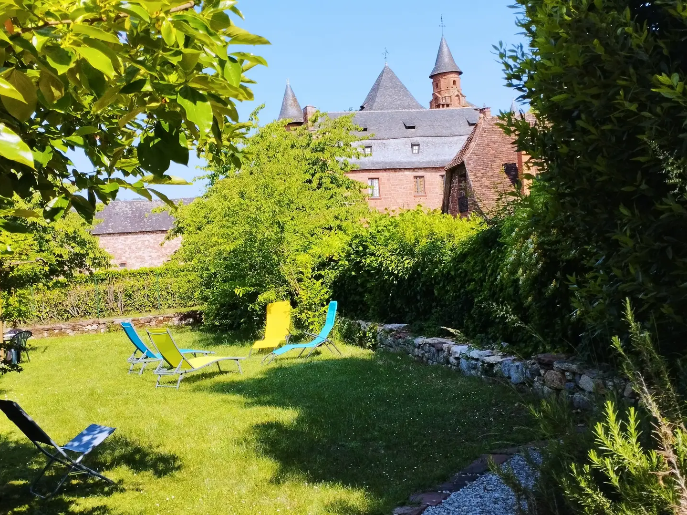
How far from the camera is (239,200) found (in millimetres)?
14866

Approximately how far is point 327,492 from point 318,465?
2.25 ft

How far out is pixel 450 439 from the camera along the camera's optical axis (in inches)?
230

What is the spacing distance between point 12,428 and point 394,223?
7.68 m

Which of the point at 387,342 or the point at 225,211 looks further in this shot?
the point at 225,211

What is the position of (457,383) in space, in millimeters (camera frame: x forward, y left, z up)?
(7941, -1346, -1485)

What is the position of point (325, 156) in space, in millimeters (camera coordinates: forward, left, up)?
(32646, 886, 4938)

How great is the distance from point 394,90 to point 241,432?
65.3 metres

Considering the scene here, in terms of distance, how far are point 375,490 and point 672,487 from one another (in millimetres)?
2694

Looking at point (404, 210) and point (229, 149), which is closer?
point (229, 149)

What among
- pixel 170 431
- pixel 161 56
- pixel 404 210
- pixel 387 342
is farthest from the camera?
pixel 404 210

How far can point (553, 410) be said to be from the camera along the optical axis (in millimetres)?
3146

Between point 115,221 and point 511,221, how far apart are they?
5494 centimetres

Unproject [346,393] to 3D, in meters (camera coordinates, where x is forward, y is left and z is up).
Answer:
(8.09, -0.03, -1.65)

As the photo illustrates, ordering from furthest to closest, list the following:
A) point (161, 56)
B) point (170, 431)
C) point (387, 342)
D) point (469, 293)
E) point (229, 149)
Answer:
point (387, 342), point (469, 293), point (170, 431), point (229, 149), point (161, 56)

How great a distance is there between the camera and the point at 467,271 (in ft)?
30.8

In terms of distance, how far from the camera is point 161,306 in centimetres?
2412

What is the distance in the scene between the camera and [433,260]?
10.8 metres

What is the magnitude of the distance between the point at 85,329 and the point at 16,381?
375 inches

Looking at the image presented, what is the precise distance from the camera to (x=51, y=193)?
2732 mm

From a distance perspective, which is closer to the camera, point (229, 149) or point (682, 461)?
point (682, 461)

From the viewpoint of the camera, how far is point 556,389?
6.25 metres

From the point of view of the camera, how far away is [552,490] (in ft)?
10.3
